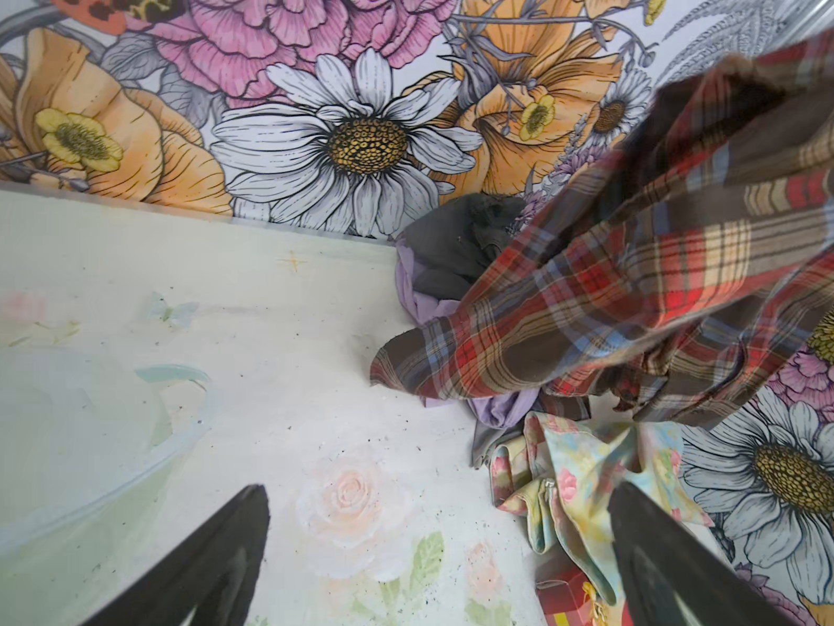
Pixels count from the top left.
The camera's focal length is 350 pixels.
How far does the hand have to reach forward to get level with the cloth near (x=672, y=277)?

roughly 3.7 in

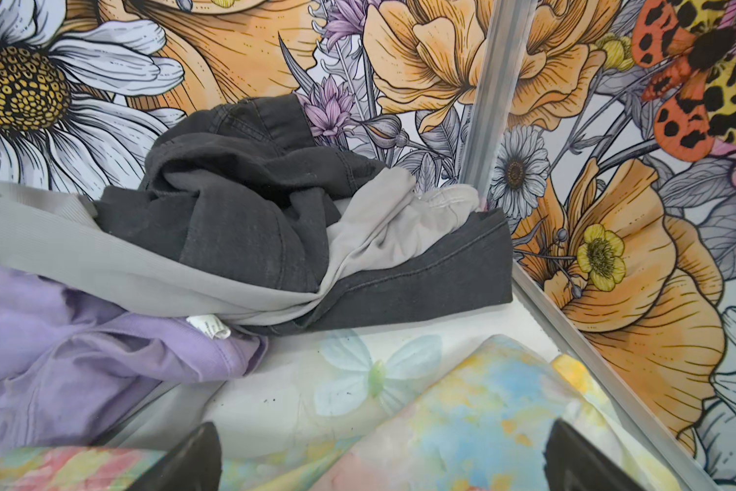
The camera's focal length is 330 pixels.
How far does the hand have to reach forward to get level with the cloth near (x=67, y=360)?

roughly 2.8 in

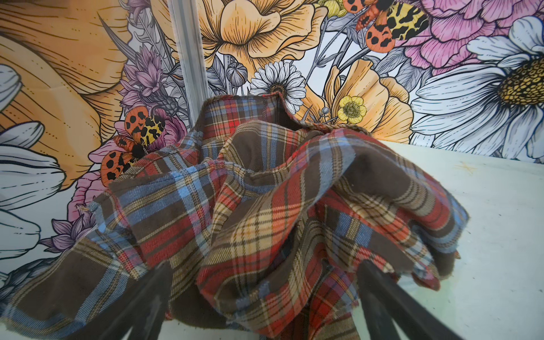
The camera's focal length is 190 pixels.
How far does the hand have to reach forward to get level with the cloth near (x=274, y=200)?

roughly 1.0 in

